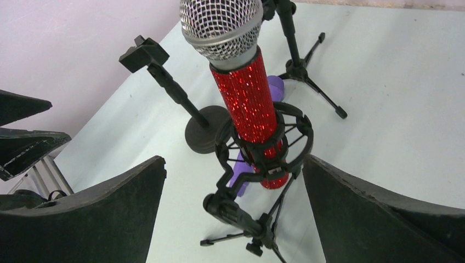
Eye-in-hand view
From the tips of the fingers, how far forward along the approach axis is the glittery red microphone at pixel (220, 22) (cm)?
4.8 centimeters
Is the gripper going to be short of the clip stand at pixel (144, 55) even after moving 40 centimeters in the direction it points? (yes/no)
no
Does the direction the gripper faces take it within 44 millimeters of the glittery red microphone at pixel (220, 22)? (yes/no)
no
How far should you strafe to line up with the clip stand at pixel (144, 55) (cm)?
12.2 centimeters to the left
